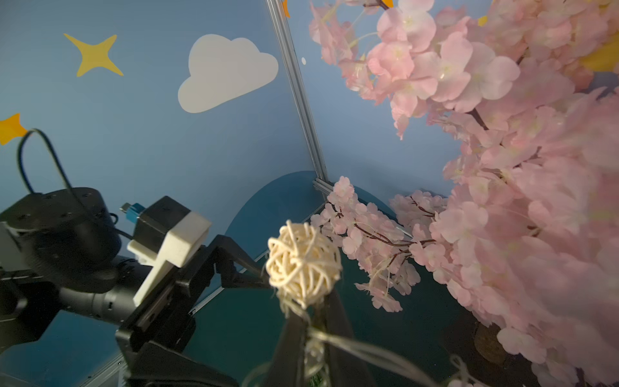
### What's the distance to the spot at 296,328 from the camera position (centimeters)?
7.7 centimeters or so.

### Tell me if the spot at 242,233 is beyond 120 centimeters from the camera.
no

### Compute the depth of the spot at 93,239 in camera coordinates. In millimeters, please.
It's 210 millimeters away.

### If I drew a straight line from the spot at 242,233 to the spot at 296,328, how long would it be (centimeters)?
80.0 centimeters

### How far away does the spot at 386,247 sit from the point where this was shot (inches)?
13.2 inches, roughly.

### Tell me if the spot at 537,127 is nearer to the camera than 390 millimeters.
yes

